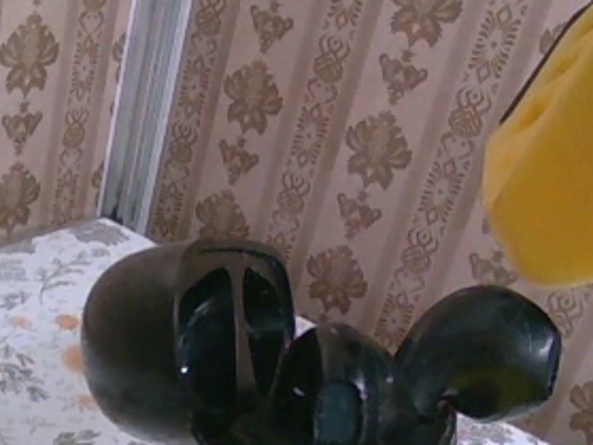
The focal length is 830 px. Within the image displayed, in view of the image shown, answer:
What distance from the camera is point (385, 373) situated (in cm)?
7.5

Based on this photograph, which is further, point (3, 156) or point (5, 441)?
point (3, 156)

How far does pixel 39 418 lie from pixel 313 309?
1.178 ft

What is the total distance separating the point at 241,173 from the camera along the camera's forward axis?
2.815 ft

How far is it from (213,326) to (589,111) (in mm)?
87

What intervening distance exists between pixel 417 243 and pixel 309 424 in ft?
2.34

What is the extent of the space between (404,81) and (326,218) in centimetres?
15.3

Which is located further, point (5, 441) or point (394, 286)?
point (394, 286)

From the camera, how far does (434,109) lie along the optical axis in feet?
2.44

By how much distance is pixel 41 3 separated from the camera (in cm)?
73.9

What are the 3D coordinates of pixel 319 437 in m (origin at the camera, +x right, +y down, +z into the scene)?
(0.002, 0.018, 0.069)

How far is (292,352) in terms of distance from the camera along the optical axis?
0.252 ft

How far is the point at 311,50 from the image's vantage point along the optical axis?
793 millimetres

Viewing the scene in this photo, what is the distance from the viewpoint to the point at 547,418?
2.458ft

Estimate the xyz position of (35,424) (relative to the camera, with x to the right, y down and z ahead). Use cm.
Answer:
(-17.1, 13.3, 53.4)

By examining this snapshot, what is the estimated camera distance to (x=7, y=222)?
0.80 meters

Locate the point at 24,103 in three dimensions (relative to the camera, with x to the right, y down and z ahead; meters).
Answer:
(-0.245, -0.105, 0.763)

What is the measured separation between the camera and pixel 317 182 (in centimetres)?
81.5

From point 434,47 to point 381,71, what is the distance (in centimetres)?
5.3

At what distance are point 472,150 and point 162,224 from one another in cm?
36.3
